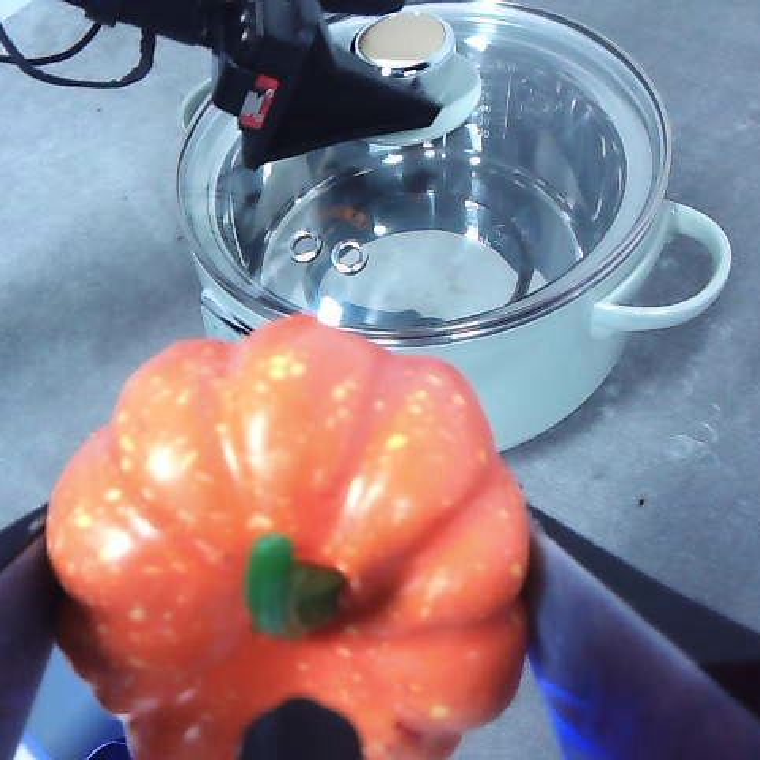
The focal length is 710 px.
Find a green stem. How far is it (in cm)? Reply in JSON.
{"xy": [293, 597], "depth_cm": 9.2}
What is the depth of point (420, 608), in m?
0.10
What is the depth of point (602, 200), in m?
0.38
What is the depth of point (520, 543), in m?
0.11
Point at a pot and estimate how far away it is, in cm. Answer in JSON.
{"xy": [490, 246], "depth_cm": 47.6}
